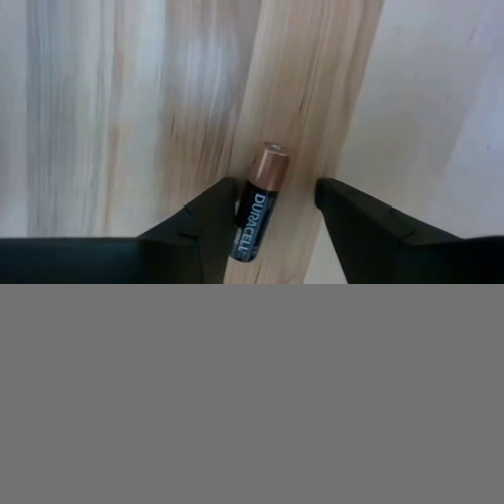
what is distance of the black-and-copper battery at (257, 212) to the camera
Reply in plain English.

About 9 centimetres.

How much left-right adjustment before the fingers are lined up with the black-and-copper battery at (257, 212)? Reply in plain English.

That's 1 centimetre to the left.

